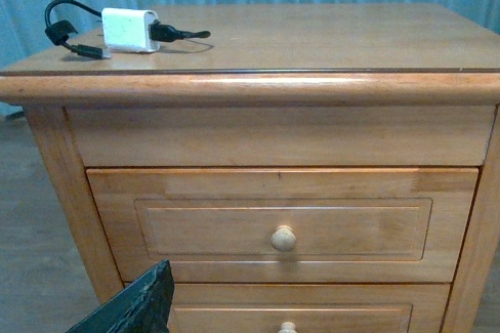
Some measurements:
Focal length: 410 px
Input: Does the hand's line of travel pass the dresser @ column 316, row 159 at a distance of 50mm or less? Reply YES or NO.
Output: NO
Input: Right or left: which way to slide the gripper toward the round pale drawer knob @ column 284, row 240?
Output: left
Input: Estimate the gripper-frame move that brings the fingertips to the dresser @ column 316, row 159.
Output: right 4mm, then down 104mm, then forward 261mm
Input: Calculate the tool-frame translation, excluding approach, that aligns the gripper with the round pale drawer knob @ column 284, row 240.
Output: left 26mm, then down 185mm
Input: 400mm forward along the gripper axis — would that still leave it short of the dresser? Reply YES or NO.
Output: NO
